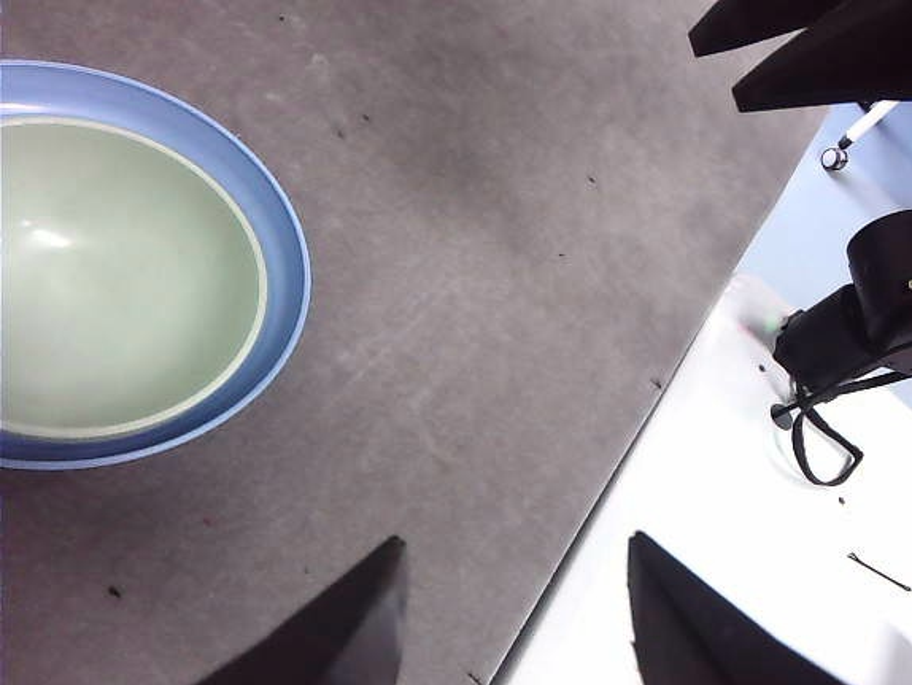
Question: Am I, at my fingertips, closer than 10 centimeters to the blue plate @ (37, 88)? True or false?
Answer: false

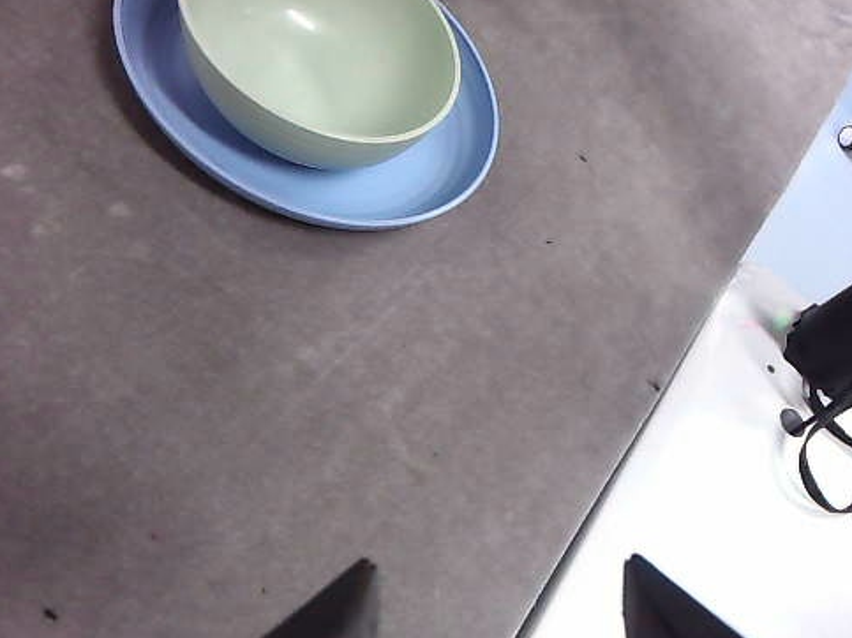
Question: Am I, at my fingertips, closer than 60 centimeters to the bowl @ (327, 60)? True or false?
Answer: true

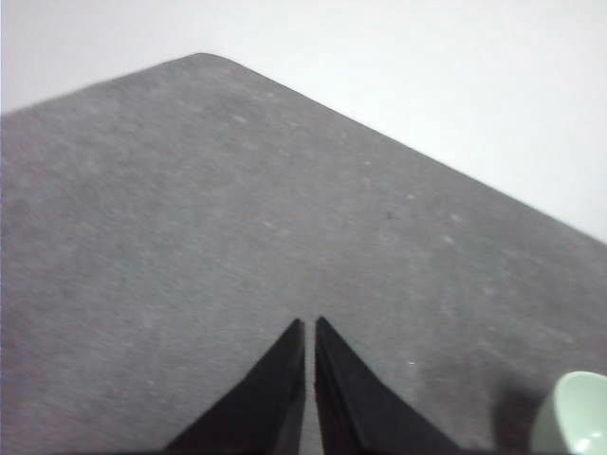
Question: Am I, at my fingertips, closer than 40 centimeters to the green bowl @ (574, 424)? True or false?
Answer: true

